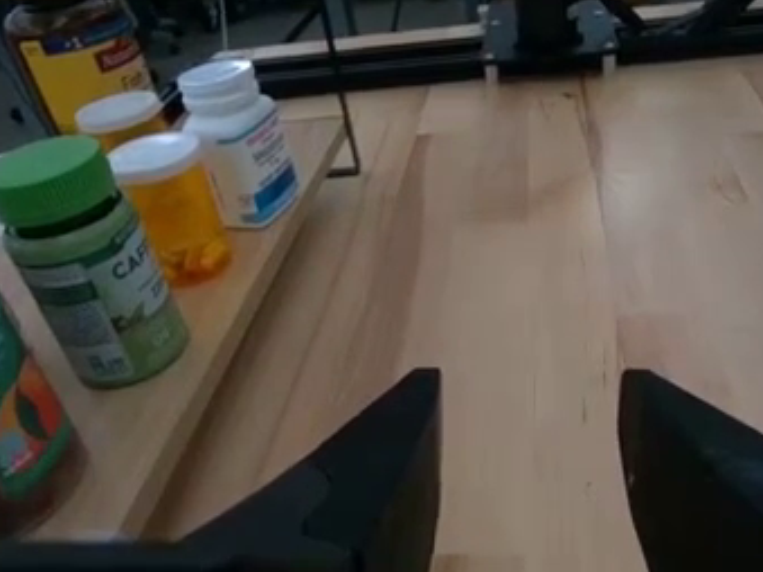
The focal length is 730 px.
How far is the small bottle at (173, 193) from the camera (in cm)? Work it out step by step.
Physical size ≈ 7.1 cm
Opposite edges: (146, 138), (213, 273)
Size in pixels = √((213 − 146)² + (273 − 138)²) = 151 px
Depth = focal length × physical size / size in pixels = 730 × 7.1 / 151 = 34.3 cm
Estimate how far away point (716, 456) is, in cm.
7.6
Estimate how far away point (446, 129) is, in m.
0.599
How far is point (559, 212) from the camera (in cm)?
46.7
